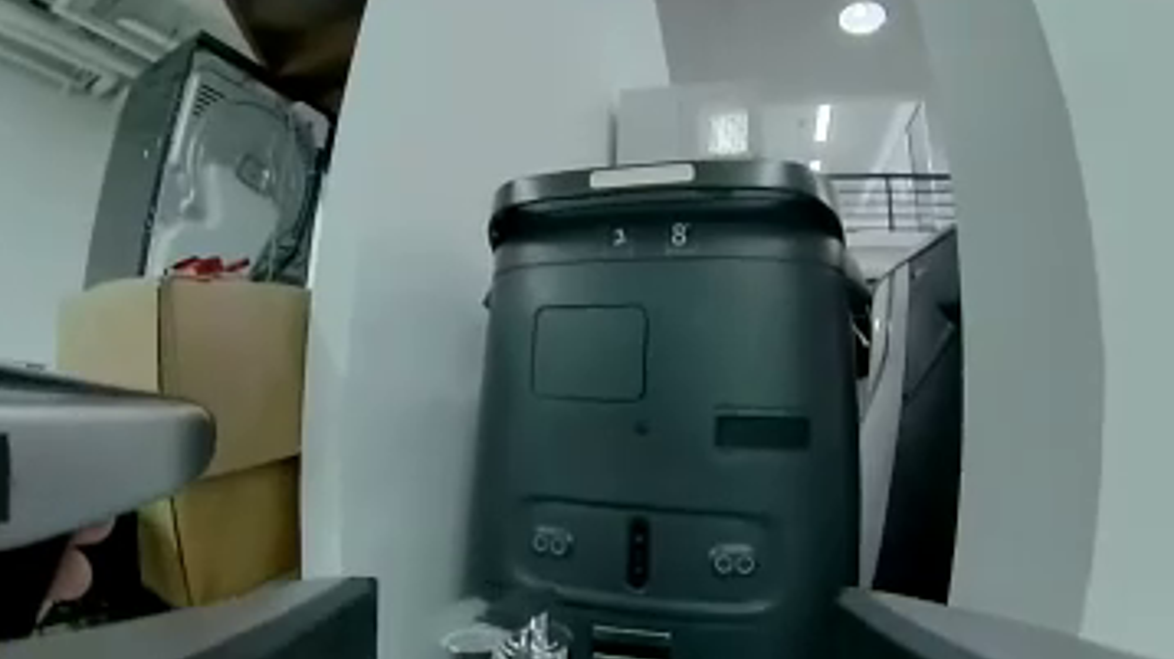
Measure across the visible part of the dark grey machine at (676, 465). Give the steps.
Physical span ≈ 50.5 cm
Edges: (480, 465), (857, 465)
Span in the image = 857 - 480 = 377 px
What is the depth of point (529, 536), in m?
0.638
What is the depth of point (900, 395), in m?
0.855
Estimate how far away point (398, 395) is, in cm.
76.0
